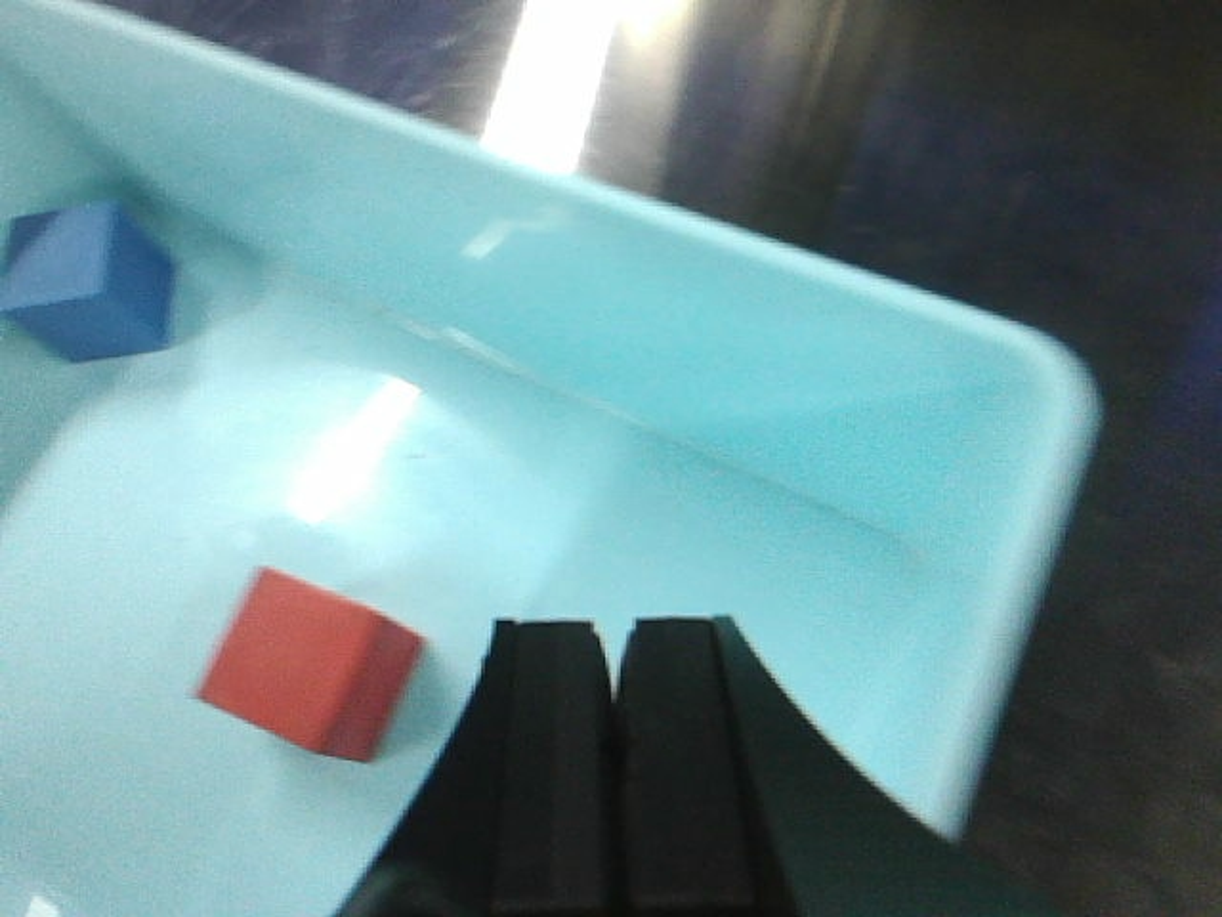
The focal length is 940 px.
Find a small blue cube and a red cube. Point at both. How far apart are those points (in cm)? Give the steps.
Small blue cube: pixel (86, 285), depth ≈ 28.8 cm
Red cube: pixel (312, 667), depth ≈ 23.1 cm
Offset in the image plane ≈ 13.3 cm
Depth offset = 28.8 − 23.1 = 5.7 cm
Distance = √(offset in the image plane² + depth offset²) = √(13.3² + 5.7²) = 14.5 cm
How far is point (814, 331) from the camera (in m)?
0.195
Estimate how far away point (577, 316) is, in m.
0.242
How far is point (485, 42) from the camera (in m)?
0.366
